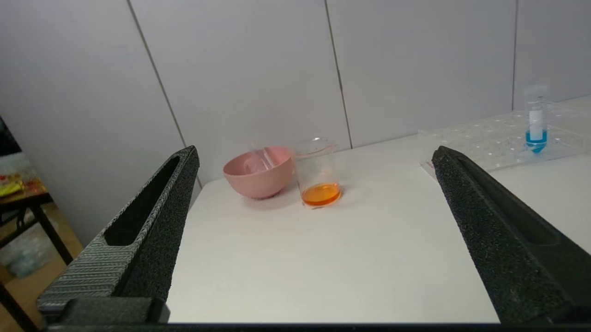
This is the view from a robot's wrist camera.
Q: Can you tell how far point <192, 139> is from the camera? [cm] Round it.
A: 74 centimetres
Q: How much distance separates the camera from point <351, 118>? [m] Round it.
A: 0.72 metres
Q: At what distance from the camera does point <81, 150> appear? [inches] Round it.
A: 29 inches
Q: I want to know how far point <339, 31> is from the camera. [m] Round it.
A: 0.64 metres
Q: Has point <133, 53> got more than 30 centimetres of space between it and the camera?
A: yes
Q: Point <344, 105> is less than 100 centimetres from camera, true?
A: yes
